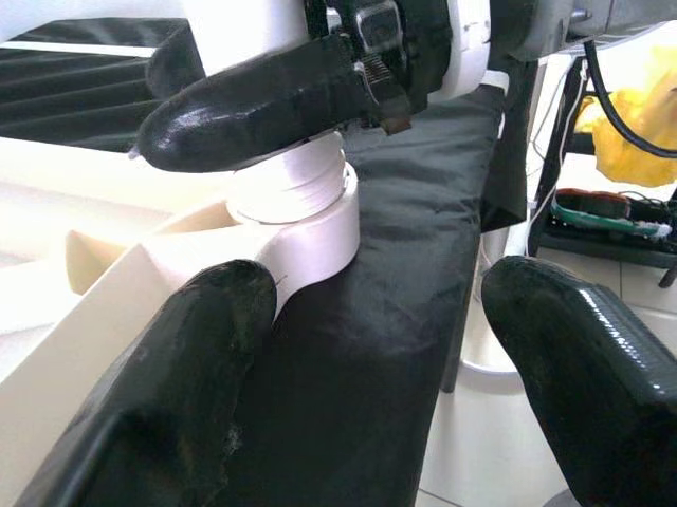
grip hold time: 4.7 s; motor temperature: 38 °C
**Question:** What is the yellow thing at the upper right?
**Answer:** Something crumpled, like a plastic bag

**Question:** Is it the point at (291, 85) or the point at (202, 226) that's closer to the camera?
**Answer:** the point at (291, 85)

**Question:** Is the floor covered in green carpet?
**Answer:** No, the floor has pale tiles.

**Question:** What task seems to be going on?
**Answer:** Handling a white cylindrical part

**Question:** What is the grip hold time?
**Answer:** The grip hold time is 4.7 s.

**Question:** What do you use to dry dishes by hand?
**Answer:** A dish towel

